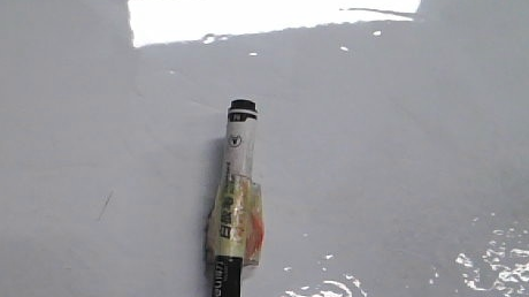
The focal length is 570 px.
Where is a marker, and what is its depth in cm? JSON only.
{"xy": [232, 200], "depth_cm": 28.4}
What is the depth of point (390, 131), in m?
0.33
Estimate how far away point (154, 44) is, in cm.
31.7
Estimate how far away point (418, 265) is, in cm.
32.3
